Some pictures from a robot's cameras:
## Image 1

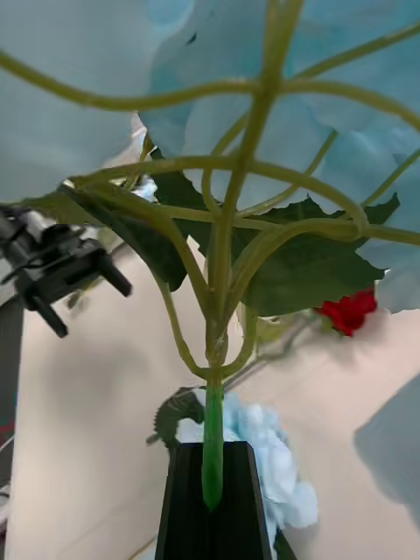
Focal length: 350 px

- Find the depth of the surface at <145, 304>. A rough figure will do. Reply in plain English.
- Looks like 579 mm.
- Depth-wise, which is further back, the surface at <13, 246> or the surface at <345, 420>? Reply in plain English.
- The surface at <13, 246> is further away.
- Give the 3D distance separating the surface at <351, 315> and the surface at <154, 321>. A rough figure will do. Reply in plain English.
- Looks like 301 mm.
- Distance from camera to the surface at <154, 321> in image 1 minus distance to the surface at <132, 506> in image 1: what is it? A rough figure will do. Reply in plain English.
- The surface at <154, 321> in image 1 sits 176 mm further back.
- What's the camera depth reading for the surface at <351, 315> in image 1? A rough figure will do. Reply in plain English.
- Roughly 348 mm from the viewpoint.
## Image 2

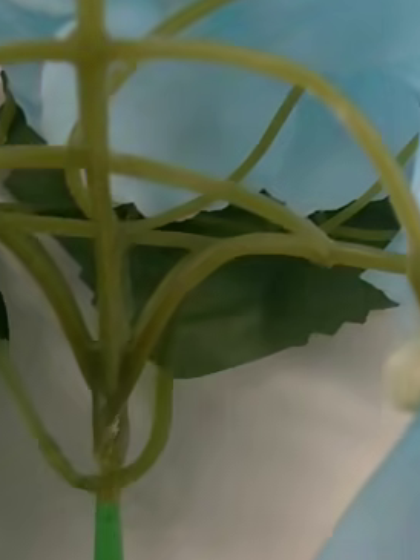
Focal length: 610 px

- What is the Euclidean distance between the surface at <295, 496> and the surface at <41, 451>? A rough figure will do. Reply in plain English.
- Somewhere around 47 mm.
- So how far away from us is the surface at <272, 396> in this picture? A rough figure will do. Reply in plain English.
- The depth is 109 mm.
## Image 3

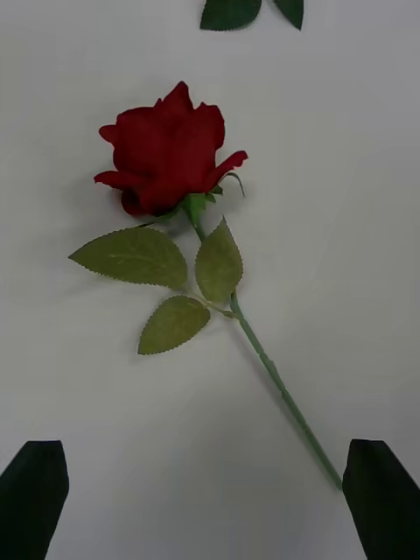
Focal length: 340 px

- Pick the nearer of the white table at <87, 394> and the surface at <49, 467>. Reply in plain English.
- The surface at <49, 467> is closer to the camera.
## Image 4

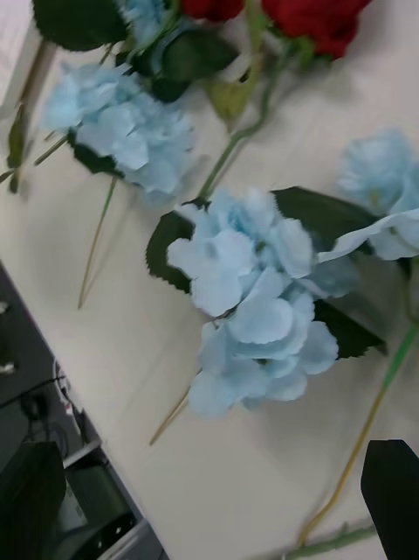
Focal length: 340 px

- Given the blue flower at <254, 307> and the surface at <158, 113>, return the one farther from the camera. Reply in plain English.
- The farther one is the surface at <158, 113>.
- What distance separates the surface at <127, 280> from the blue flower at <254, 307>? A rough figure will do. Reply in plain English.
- Close to 241 mm.
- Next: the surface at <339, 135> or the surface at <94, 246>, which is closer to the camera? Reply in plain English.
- The surface at <339, 135>, it seems.
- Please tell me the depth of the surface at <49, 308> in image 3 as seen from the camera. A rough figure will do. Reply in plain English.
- Estimated at 216 mm.
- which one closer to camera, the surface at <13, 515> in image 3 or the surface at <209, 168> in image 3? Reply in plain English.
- Closer: the surface at <13, 515> in image 3
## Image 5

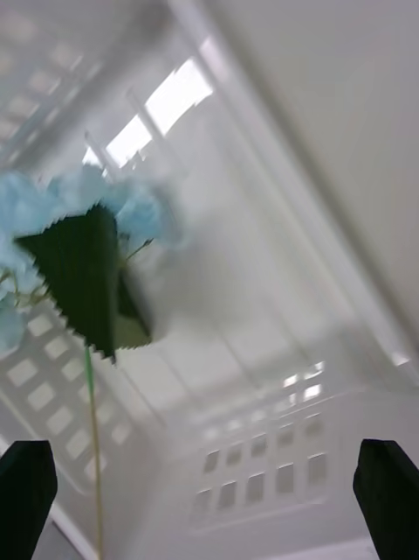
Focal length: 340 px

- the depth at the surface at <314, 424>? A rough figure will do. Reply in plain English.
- The surface at <314, 424> sits about 268 mm away.
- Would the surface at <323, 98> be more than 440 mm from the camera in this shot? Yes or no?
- No
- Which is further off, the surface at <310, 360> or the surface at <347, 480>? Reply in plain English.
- The surface at <310, 360>, I'd say.
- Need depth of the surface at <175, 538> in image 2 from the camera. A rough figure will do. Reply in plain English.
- 106 mm or so.
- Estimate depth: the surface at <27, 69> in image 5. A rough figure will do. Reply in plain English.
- Somewhere near 214 mm.
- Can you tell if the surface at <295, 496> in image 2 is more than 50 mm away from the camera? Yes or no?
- Yes
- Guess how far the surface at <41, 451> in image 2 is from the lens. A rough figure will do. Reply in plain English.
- It's 108 mm away.
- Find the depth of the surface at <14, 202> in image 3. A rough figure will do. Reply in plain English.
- 216 mm.
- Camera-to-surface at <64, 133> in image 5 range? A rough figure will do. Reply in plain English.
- It's roughly 269 mm from the lens.
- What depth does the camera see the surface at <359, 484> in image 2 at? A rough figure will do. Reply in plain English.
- Somewhere near 107 mm.
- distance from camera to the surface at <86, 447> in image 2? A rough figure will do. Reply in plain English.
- Somewhere near 108 mm.
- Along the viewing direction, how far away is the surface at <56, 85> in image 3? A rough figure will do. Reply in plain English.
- Somewhere near 233 mm.
